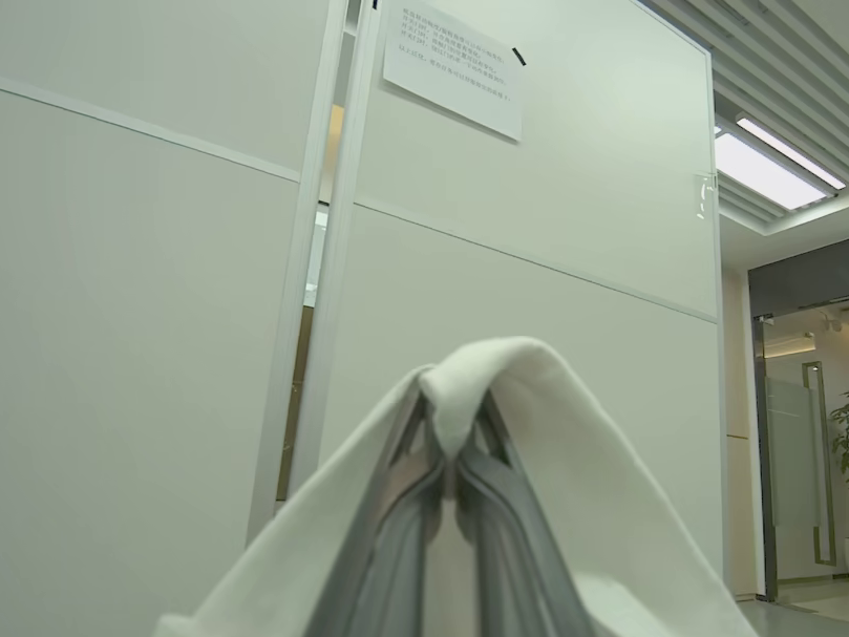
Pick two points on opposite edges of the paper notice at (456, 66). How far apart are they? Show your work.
Real span ≈ 29.0 cm
Opposite edges: (384, 31), (521, 97)
Apparent span = √((521 − 384)² + (97 − 31)²) = 152 px
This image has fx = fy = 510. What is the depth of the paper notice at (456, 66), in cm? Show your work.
Depth = focal length × real span ÷ apparent span = 510 × 29.0 ÷ 152 = 97.3 cm
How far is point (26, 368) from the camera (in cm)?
57.7
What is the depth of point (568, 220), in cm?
102.6
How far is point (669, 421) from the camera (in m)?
1.11
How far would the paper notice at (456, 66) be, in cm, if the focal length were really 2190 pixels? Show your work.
Depth = focal length × real span ÷ apparent span = 2190 × 29.0 ÷ 152 = 417.8 cm
